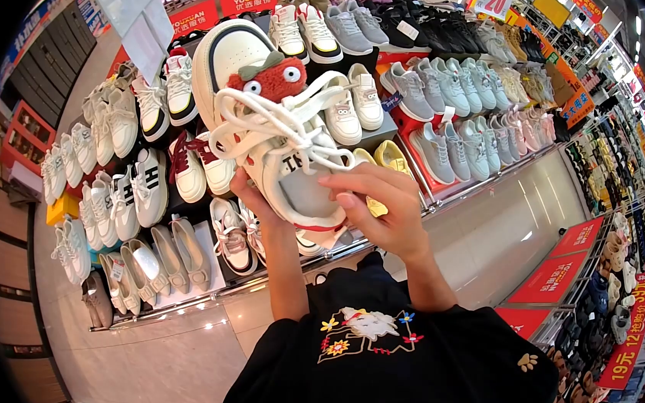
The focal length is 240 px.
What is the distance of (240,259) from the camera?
24.25 inches

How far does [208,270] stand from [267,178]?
0.576 m

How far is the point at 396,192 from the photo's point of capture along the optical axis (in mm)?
191

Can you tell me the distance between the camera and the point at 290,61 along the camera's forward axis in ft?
0.531

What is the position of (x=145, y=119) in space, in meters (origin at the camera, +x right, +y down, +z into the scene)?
(-0.502, -0.231, 0.497)

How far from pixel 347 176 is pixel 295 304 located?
0.267 meters

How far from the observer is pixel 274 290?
1.206 ft

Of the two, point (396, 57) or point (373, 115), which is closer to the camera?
point (373, 115)

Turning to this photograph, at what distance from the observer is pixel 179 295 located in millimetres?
620

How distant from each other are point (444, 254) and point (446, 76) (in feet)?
4.075

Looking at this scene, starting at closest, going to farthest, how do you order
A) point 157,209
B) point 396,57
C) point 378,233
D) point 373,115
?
point 378,233 → point 157,209 → point 373,115 → point 396,57

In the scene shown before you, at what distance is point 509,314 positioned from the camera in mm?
1054

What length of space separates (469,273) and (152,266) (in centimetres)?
197.7

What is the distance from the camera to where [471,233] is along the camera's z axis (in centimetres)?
161.3

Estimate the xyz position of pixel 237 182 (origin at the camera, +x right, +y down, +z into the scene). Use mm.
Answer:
(-94, -22, 250)

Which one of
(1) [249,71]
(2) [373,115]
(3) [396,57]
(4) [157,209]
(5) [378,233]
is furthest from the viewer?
(3) [396,57]

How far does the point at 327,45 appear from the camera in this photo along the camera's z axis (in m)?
0.574

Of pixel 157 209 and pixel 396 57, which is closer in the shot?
pixel 157 209

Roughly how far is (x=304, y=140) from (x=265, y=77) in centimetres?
5.8

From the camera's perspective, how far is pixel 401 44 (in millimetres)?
669

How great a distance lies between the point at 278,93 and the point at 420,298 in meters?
0.337

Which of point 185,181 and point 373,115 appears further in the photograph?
point 373,115

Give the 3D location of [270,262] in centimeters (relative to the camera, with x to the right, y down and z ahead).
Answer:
(-8.1, 9.3, 34.8)
